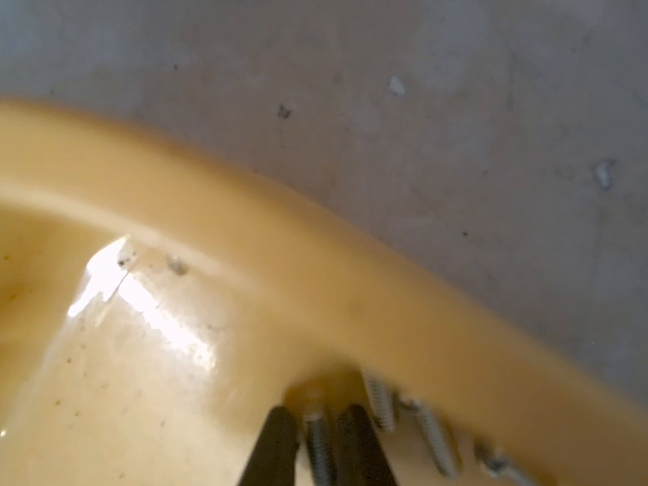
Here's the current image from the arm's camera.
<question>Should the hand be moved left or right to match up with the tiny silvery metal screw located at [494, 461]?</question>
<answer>right</answer>
